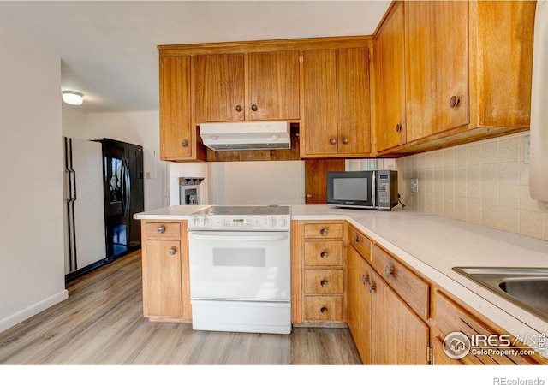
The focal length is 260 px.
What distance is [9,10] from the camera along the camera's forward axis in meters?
1.76

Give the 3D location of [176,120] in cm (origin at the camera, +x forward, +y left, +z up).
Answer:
(223, 83, 62)

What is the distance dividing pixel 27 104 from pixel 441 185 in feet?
10.5

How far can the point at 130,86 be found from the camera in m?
3.17

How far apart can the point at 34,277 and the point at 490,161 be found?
331cm

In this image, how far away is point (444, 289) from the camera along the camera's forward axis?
0.70 metres

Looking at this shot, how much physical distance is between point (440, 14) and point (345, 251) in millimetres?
1427

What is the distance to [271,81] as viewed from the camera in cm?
216

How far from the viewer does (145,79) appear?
2957 millimetres

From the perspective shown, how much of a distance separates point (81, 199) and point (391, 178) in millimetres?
3413

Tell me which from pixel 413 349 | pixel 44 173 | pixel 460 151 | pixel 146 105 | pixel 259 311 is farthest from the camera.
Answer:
pixel 146 105

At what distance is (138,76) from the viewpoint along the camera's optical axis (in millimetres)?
2855

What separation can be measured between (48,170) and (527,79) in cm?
326

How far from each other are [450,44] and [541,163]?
1.93 feet

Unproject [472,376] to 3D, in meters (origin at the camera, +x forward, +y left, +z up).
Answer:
(0.35, -0.27, -0.25)

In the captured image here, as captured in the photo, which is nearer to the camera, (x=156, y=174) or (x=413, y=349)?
(x=413, y=349)

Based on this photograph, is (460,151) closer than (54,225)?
Yes

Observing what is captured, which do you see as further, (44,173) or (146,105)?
(146,105)

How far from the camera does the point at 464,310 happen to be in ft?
2.09

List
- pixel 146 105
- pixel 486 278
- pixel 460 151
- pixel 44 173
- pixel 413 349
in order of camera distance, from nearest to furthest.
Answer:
pixel 486 278
pixel 413 349
pixel 460 151
pixel 44 173
pixel 146 105

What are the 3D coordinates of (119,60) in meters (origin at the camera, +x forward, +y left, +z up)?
(2.46, 1.46, 1.25)

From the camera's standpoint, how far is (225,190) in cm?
523

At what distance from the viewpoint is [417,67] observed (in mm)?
1385
